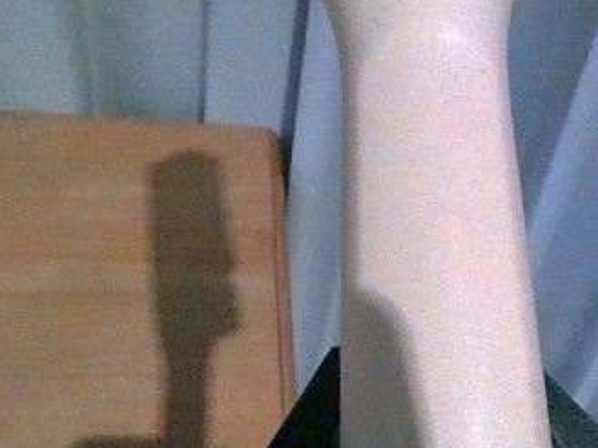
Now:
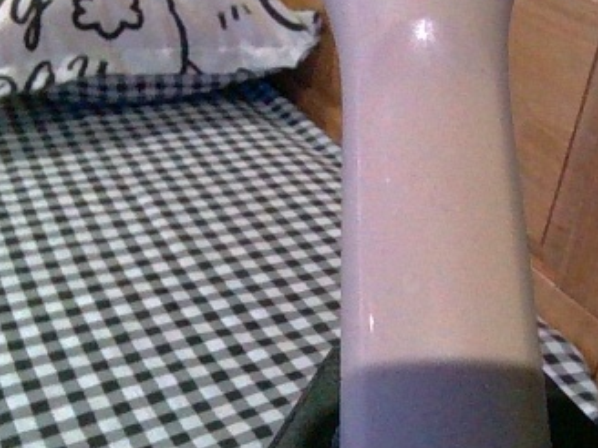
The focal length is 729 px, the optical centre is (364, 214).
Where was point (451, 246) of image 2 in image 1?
moved
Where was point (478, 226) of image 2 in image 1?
moved
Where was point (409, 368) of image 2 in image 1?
moved
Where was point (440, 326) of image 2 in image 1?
moved
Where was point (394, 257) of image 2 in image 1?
moved
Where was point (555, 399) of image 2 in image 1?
on the gripper
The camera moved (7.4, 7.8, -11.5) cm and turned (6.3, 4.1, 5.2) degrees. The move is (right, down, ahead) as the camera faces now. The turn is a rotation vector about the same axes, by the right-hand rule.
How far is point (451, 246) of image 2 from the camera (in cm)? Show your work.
In image 1: it moved, so can't triangulate
Estimated depth ~ 8.0 cm
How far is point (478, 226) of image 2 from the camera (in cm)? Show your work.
In image 1: it moved, so can't triangulate
Estimated depth ~ 8.2 cm
